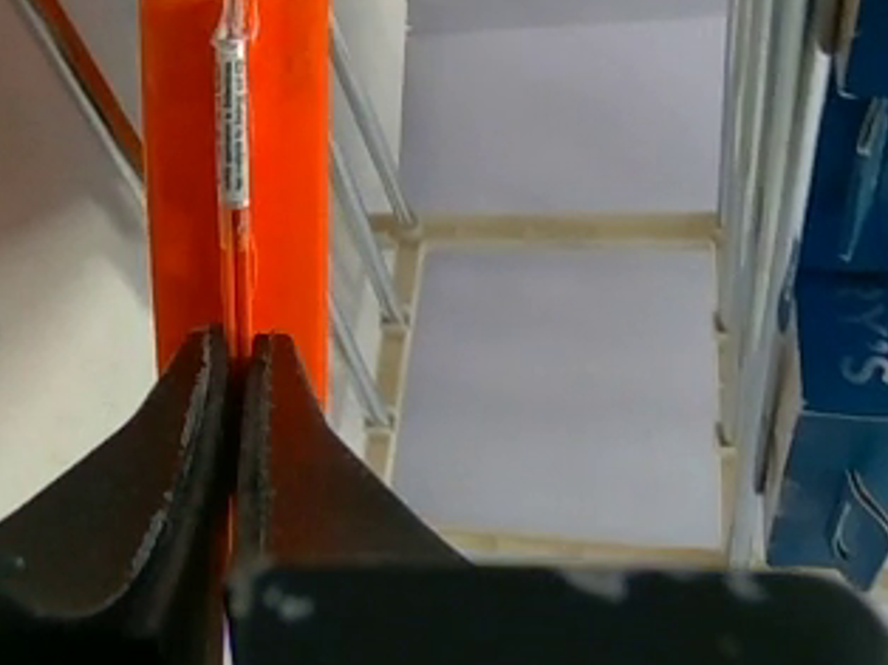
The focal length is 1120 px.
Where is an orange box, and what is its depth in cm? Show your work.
Location: (233, 9)
Endpoints: (144, 127), (325, 129)
Size in the image = √((325 − 144)² + (129 − 127)²) = 181 px
Actual size ≈ 2.3 cm
Distance = focal length × actual size / size in the image = 1120 × 2.3 / 181 = 14.2 cm
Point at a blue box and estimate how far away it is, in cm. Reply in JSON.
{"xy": [855, 400], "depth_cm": 29.3}
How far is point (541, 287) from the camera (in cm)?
71.1
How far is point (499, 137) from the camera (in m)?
0.738
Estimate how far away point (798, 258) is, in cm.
27.3
